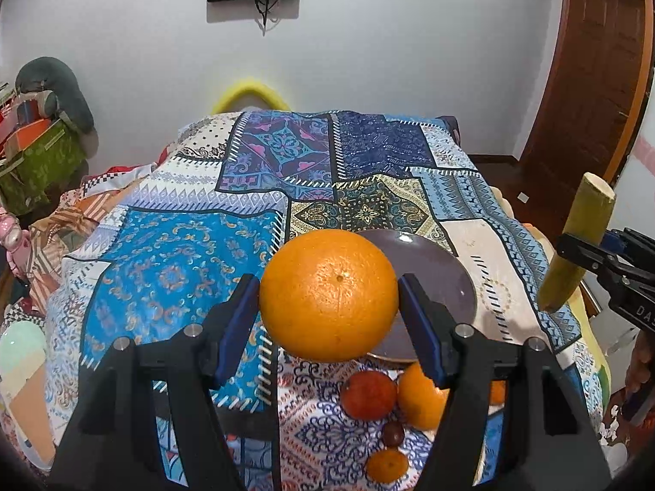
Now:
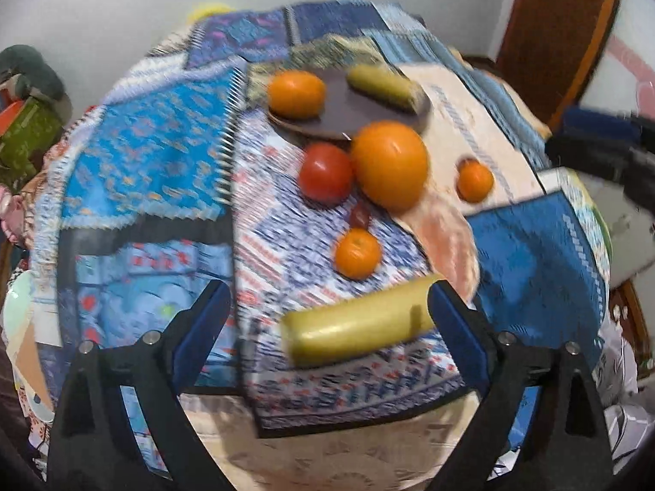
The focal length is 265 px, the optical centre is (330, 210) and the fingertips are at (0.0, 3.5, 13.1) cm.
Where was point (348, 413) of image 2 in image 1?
out of view
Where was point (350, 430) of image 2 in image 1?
out of view
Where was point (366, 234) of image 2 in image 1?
[397, 453]
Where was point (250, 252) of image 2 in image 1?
[293, 453]
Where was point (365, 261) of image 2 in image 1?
[393, 474]
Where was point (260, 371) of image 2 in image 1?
out of view
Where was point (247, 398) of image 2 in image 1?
out of view
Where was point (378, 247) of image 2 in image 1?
[406, 464]
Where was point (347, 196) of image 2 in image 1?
[386, 414]
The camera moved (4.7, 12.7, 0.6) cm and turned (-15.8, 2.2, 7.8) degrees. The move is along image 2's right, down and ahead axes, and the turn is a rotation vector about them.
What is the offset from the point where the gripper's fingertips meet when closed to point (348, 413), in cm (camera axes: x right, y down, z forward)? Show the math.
In image 1: out of view, so can't triangulate
Estimated depth ≈ 12.1 cm
Right of the camera ≈ 1.0 cm
Down from the camera ≈ 11.9 cm
Offset = (right, down, depth) - fingertips = (1.0, 11.9, 12.1) - (0.0, 3.5, 13.1) = (1.0, 8.4, -1.0) cm
If I closed now, would that point be between the fingertips? no
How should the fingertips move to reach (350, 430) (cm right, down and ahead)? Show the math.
In image 1: out of view, so can't triangulate
Estimated depth ≈ 11.7 cm
Right of the camera ≈ 1.2 cm
Down from the camera ≈ 13.2 cm
Offset = (right, down, depth) - fingertips = (1.2, 13.2, 11.7) - (0.0, 3.5, 13.1) = (1.2, 9.7, -1.4) cm
If I closed now, would that point be between the fingertips? no
